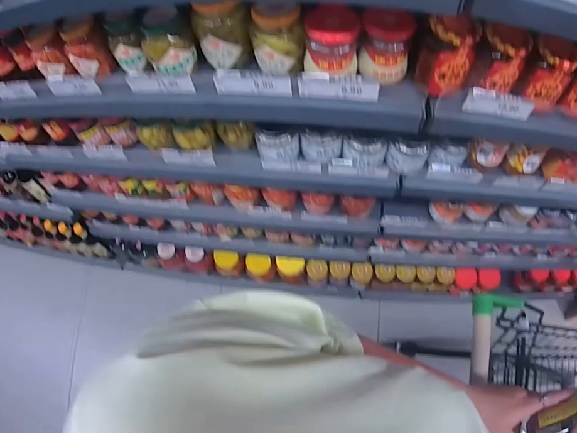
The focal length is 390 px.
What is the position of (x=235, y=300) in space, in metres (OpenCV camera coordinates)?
(-0.043, 0.068, 0.310)

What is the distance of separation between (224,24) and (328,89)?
0.508 feet

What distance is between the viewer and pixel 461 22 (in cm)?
37.8

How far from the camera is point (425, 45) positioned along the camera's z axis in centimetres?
43.0

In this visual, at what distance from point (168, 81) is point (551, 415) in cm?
63.0

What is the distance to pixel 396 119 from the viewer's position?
19.24 inches

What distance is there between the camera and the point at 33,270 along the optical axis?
4.680 ft

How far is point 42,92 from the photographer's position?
0.513 m

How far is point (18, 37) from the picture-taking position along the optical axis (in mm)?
441

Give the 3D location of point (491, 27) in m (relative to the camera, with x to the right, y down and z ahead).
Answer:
(0.239, -0.222, 0.372)

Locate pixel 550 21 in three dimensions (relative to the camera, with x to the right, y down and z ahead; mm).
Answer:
(323, -239, 354)

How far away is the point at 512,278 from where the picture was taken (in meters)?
1.158

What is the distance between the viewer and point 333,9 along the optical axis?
413 mm

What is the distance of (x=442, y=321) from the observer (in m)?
1.207
